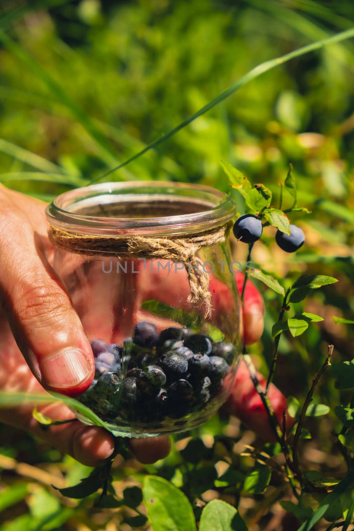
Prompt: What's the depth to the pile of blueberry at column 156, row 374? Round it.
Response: about 24 centimeters

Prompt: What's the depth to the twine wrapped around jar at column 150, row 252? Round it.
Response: about 23 centimeters

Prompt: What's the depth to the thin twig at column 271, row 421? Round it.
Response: about 26 centimeters

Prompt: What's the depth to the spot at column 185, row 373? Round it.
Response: about 24 centimeters

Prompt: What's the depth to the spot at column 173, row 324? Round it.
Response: about 24 centimeters

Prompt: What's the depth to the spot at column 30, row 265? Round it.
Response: about 25 centimeters

